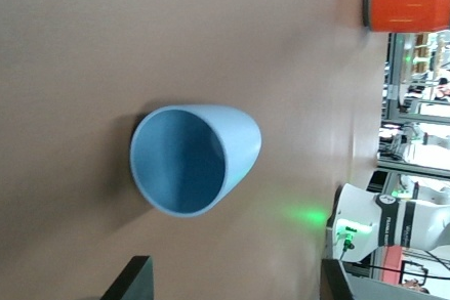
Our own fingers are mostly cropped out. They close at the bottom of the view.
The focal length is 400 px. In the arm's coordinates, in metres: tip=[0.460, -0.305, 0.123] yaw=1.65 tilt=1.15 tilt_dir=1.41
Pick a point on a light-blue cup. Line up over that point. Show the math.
Light-blue cup: at (193, 151)
Going straight down, the gripper lands at: (27, 227)
Gap right in the picture ≈ 0.153 m
Gap up in the picture ≈ -0.004 m
Picture right, in the arm's axes = (cos(yaw), sin(yaw)) = (cos(1.65), sin(1.65)) = (-0.079, 0.997)
Picture up, in the arm's axes = (-sin(yaw), cos(yaw)) = (-0.997, -0.079)
Move = gap right × picture right + gap up × picture up = 0.153 × (-0.079, 0.997) + (-0.004) × (-0.997, -0.079) = (-0.008, 0.153) m
Goal = tip + move = (0.460, -0.305) + (-0.008, 0.153) = (0.452, -0.152) m
Length of the move = √((-0.008)² + 0.153²) = 0.153 m
Lined up to begin with (within 0.02 m)? 0.153 ≥ 0.02, so no
